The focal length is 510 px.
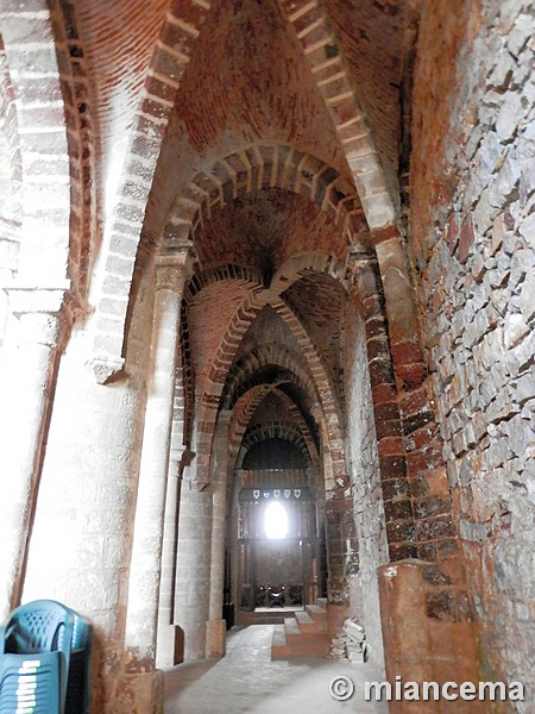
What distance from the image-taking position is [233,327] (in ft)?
27.7

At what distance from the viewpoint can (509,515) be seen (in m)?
2.53

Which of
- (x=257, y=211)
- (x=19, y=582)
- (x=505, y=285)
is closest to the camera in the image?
(x=505, y=285)

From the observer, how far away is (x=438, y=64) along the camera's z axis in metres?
3.53

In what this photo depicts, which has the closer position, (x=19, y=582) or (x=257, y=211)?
(x=19, y=582)

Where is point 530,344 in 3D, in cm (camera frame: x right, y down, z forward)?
(116, -6, 223)

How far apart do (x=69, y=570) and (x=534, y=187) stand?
3632 millimetres

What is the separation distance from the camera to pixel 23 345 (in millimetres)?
3801

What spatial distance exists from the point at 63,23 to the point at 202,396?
5827 millimetres

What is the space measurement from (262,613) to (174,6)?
1470cm

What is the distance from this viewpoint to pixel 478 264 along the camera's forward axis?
2.81 meters

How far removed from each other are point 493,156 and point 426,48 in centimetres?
185

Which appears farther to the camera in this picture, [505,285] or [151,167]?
[151,167]

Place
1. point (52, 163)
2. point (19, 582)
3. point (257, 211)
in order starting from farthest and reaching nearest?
point (257, 211)
point (52, 163)
point (19, 582)

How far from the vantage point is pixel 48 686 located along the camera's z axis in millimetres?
2869

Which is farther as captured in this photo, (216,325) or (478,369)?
(216,325)

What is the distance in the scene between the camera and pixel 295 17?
4152mm

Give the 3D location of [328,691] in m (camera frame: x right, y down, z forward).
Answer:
(0.63, 3.46, 5.24)

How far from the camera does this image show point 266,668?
680 cm

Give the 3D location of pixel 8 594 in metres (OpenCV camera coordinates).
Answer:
(-1.66, 1.52, 3.24)

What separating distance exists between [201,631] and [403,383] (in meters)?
5.98

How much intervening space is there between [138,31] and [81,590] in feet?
14.3

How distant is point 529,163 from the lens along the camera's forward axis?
219 cm
